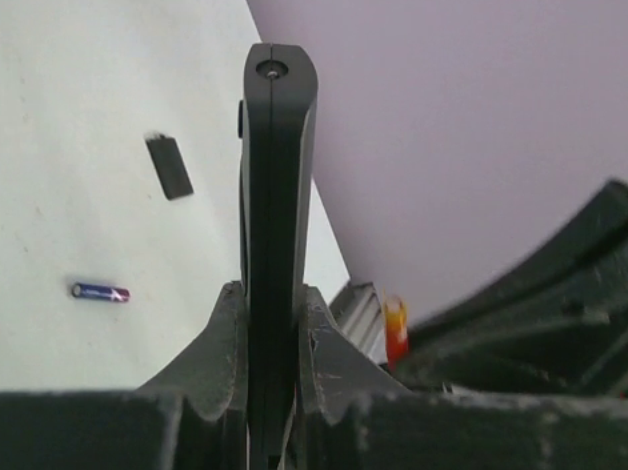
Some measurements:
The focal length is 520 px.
Give the 3D distance separating pixel (198, 357) and pixel (183, 272). -> About 0.363 m.
If I'm looking through this camera, how far away is pixel (524, 175)? -> About 0.751 m.
please estimate depth for pixel (198, 357) -> About 0.093 m.
What's the depth to pixel (172, 149)? -> About 0.469 m.
Work out which of pixel (454, 227) and pixel (276, 123) is closer to the camera. -> Pixel (276, 123).
